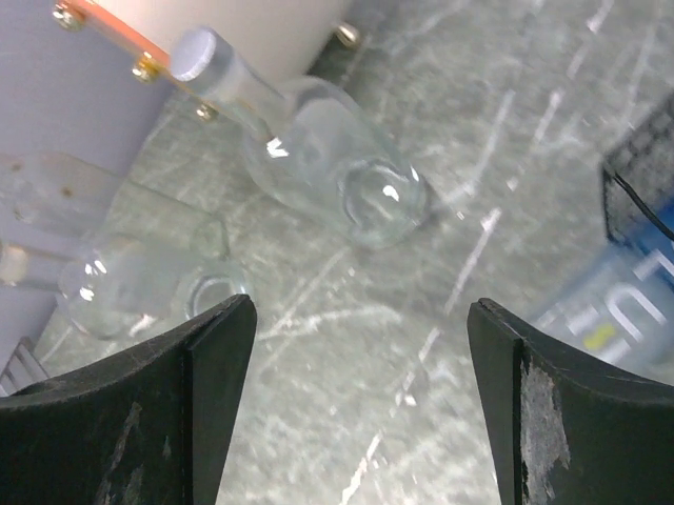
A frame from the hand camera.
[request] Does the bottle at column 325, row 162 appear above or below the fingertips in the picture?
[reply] above
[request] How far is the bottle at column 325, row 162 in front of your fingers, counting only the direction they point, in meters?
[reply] 0.164
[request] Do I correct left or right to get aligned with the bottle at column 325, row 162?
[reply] left
